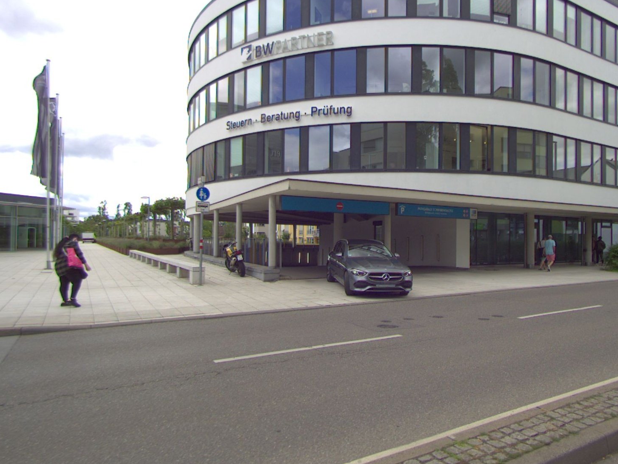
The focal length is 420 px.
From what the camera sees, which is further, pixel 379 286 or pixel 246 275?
pixel 246 275

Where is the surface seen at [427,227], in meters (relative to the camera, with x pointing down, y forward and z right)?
(-0.22, 22.13, 6.34)

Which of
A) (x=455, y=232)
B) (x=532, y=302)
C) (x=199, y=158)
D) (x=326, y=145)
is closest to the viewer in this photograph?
(x=532, y=302)

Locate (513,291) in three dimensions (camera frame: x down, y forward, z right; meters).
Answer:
(1.62, 11.71, 5.79)

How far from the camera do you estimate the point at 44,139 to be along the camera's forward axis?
62.6ft

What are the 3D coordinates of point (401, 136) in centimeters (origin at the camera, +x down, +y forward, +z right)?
(-552, 2507, 558)

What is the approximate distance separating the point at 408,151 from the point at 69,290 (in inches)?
625

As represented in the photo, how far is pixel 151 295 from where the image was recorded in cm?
958

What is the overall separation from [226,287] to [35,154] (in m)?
13.4

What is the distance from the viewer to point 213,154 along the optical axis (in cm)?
2561

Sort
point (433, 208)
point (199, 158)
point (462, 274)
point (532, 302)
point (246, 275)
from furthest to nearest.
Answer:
point (199, 158) → point (433, 208) → point (462, 274) → point (246, 275) → point (532, 302)

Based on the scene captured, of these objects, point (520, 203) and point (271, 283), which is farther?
point (520, 203)

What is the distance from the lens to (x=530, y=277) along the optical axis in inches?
604

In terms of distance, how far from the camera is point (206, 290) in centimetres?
1040

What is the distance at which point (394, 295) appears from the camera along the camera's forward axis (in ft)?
35.8

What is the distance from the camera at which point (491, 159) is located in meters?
24.6

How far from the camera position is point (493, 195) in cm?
1730

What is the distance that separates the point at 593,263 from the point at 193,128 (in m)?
24.7

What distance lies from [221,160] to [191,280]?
14786 mm

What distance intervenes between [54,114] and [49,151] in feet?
7.17

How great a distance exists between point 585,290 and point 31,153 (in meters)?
21.8

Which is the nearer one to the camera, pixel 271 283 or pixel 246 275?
pixel 271 283

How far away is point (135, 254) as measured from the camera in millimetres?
22281
